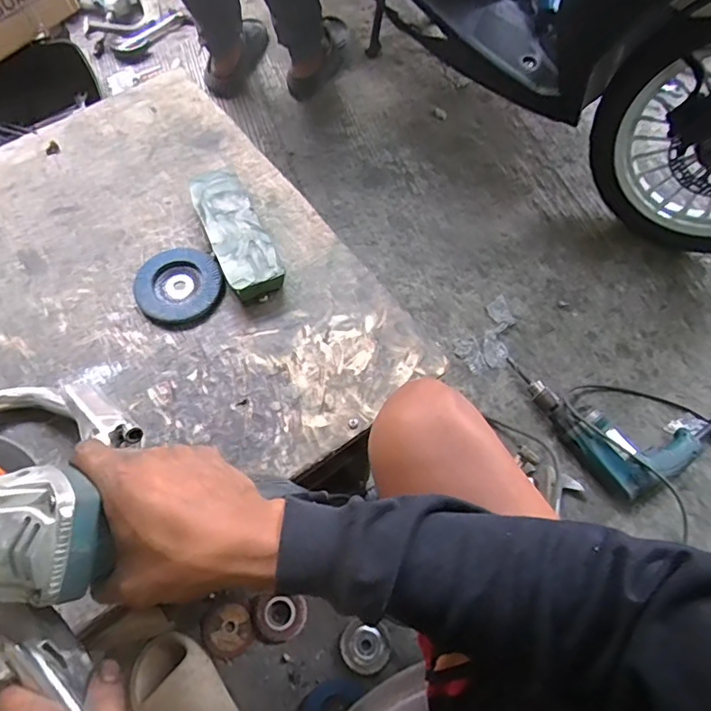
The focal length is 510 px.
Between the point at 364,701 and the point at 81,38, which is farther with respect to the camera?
the point at 81,38

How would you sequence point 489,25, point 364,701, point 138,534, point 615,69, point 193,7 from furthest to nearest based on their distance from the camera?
point 193,7, point 489,25, point 615,69, point 364,701, point 138,534

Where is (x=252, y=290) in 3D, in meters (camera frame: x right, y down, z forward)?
(-0.115, -0.072, 0.568)

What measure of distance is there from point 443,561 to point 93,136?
0.716 metres

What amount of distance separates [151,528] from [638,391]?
1030mm

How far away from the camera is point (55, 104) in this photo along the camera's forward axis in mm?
1315

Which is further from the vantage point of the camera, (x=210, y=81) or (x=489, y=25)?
(x=210, y=81)

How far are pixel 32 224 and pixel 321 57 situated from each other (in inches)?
41.02

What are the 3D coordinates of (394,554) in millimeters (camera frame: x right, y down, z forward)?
(24, 119, 306)

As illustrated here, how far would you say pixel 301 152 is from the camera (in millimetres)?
1322

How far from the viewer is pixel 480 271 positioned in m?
1.153

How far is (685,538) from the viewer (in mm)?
932

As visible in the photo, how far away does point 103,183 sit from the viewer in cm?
66.9

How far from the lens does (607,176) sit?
1.168 metres

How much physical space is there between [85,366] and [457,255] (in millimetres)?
855

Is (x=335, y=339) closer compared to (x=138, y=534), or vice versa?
(x=138, y=534)

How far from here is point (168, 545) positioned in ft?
0.979

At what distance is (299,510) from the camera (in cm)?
32.4

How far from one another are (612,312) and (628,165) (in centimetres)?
33.1

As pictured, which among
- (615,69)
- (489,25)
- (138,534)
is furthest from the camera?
(489,25)

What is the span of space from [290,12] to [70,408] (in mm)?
1235

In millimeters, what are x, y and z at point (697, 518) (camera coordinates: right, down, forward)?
(638, 303, 951)

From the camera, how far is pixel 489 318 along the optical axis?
1.107 metres
